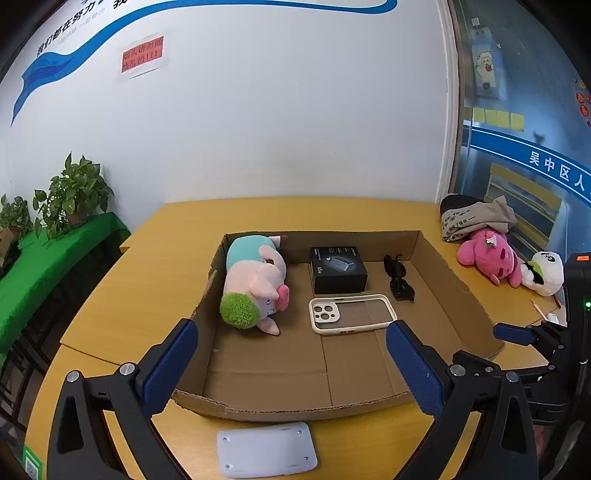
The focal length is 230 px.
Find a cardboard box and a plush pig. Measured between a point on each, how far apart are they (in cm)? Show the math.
Cardboard box: pixel (253, 375), depth ≈ 27.8 cm
Plush pig: pixel (255, 289), depth ≈ 31.0 cm
Difference across the image ≈ 11.8 cm
Depth difference = 31.0 − 27.8 = 3.2 cm
Straight-line distance = √(difference across the image² + depth difference²) = √(11.8² + 3.2²) = 12.2 cm
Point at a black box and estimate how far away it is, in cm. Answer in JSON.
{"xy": [339, 270], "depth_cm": 41.3}
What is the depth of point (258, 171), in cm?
88.0
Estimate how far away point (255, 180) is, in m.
0.901
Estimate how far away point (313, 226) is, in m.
0.694
